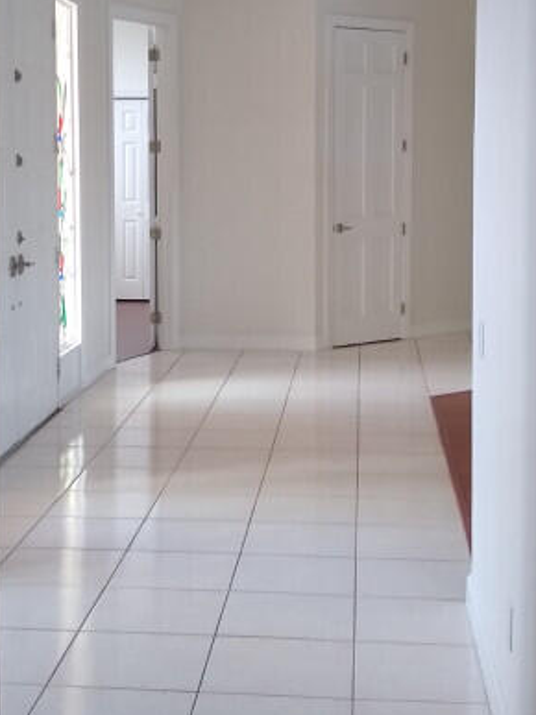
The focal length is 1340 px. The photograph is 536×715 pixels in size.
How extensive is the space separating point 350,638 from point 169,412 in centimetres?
351

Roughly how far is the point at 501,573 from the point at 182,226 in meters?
6.44

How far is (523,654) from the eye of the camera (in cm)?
330

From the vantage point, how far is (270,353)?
979 cm

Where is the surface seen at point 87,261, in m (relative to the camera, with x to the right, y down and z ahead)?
(-1.14, -0.61, 8.38)

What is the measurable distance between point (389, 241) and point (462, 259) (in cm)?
82

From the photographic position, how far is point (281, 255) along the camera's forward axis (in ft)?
32.2

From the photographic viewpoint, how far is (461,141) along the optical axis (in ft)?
34.8

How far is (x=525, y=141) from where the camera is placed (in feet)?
10.5

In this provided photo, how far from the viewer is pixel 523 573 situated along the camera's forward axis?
129 inches

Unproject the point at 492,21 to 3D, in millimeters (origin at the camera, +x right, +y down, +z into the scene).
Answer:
(677, -1012, 3987)

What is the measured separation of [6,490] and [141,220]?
7.37m

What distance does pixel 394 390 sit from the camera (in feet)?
27.7

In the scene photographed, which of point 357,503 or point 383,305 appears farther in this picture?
point 383,305

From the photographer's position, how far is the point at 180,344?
32.8 feet

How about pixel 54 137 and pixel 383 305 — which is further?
pixel 383 305

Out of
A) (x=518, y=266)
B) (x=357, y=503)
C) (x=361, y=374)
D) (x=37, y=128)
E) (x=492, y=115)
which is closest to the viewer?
(x=518, y=266)

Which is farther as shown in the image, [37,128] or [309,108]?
[309,108]

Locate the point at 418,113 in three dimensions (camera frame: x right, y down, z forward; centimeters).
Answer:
(117, -190, 1034)

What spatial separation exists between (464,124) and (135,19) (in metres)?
2.98

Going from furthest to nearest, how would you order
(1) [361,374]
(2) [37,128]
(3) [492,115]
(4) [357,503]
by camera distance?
(1) [361,374]
(2) [37,128]
(4) [357,503]
(3) [492,115]

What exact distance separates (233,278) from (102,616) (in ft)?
18.2

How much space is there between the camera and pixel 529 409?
3.16 meters
